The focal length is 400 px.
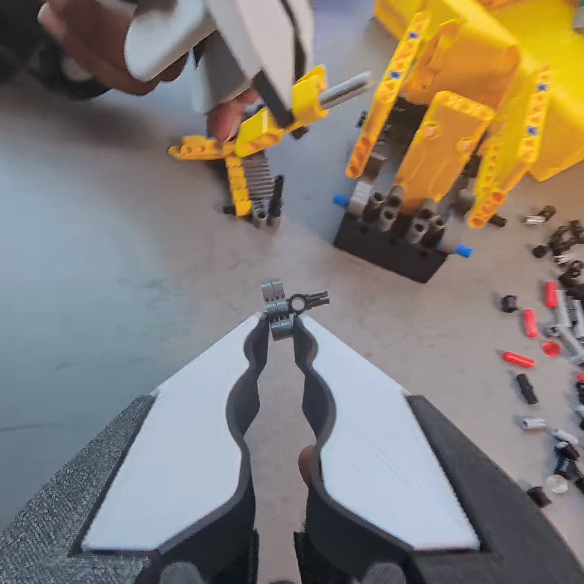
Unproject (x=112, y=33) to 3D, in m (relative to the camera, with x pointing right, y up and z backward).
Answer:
(-0.079, 0.109, -0.194)

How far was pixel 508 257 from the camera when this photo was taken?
24.5cm

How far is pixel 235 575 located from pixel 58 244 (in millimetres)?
177

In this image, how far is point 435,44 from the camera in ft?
0.746

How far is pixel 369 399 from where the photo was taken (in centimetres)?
9.1

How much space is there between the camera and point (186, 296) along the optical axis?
201mm

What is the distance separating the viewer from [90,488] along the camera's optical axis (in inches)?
2.62

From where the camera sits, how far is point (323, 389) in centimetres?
9.6

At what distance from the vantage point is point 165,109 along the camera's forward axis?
0.265 metres

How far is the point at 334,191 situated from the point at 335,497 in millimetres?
208

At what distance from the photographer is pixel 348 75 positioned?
0.308 metres

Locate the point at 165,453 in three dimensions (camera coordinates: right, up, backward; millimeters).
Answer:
(-25, -33, -75)

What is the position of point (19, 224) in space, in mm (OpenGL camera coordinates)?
(-138, 32, -208)

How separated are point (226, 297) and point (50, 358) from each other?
0.085m

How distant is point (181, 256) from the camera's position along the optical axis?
0.212 metres
